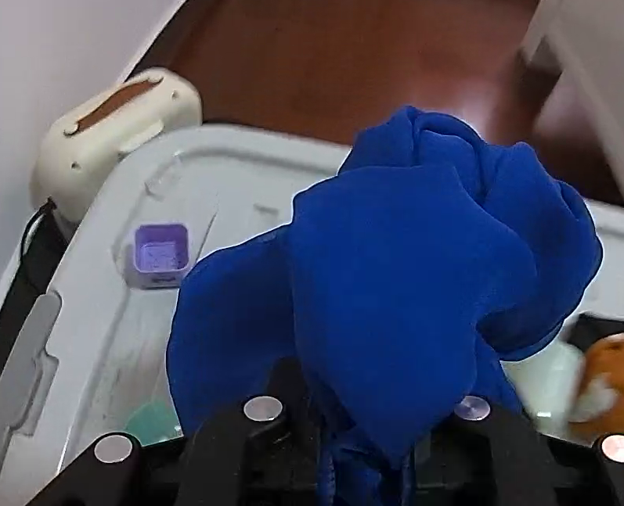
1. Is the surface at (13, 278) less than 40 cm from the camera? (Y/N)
N
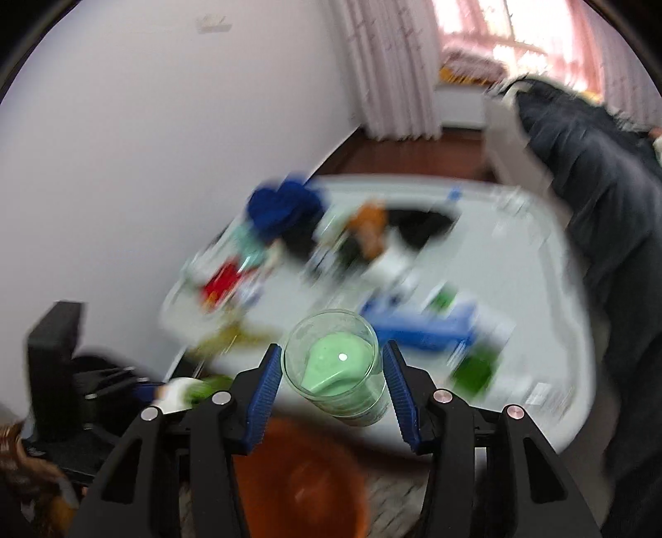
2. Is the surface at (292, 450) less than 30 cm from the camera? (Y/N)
N
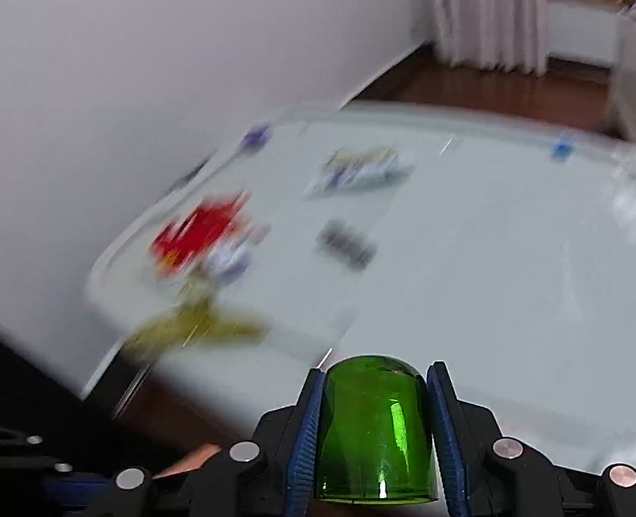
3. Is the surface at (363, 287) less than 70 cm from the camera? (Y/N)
Y
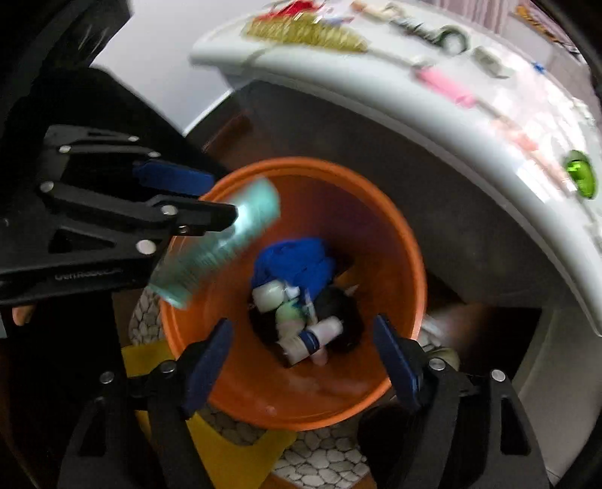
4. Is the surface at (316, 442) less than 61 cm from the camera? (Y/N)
Y
